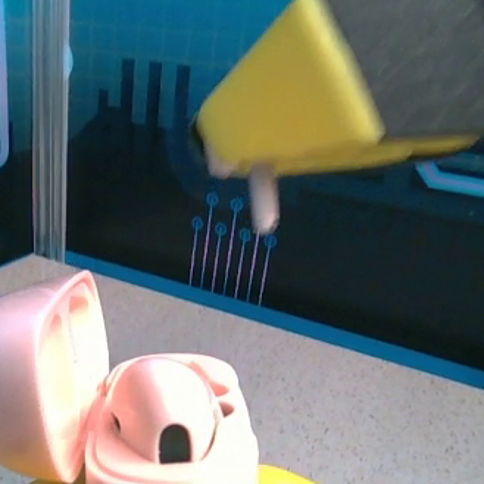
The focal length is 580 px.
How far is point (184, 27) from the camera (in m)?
0.736
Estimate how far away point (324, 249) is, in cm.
74.1
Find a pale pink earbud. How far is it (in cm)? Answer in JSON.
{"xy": [162, 406], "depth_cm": 6.1}
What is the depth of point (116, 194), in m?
0.871
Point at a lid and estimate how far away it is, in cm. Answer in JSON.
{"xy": [28, 355], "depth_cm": 6.0}
